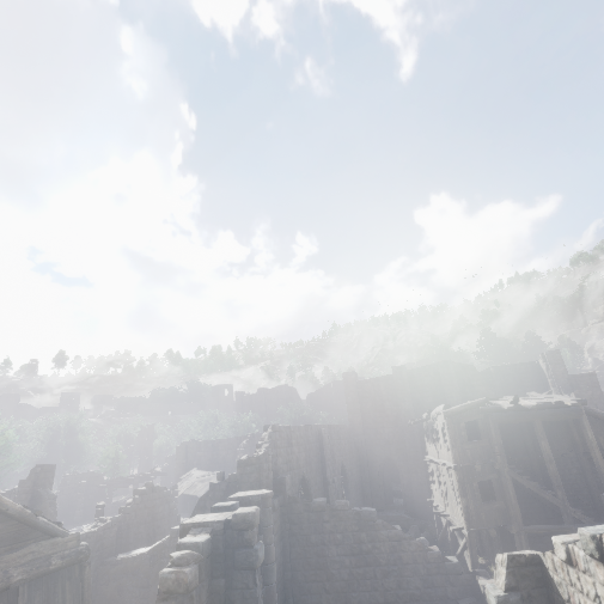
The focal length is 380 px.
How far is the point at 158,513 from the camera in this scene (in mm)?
25467

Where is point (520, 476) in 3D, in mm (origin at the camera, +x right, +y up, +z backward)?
(10911, -8797, -18927)

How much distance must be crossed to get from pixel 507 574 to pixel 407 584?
32.3ft

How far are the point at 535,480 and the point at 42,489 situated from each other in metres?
28.5

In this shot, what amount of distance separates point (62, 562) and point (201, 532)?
4.52 m

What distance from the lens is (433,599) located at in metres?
17.5

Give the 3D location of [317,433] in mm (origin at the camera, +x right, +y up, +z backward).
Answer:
(1186, -9500, -27419)

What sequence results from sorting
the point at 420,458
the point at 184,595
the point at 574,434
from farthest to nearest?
the point at 420,458, the point at 574,434, the point at 184,595

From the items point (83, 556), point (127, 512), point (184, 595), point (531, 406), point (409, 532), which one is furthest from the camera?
point (409, 532)

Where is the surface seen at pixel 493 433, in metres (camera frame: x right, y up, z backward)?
(9.95, -6.95, -19.71)

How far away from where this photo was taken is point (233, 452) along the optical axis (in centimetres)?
4102

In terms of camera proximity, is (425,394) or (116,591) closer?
(116,591)

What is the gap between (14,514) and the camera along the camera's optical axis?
1102cm

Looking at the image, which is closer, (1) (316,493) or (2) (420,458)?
(1) (316,493)

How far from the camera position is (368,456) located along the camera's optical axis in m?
35.8

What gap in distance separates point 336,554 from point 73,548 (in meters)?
11.7

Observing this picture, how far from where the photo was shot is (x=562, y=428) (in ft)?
69.5

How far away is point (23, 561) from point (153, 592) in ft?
34.9

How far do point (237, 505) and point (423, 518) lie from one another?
2533cm

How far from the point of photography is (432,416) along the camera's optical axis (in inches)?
970

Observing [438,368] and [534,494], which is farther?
[438,368]

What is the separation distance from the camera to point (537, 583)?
32.4ft

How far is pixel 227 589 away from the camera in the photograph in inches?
432
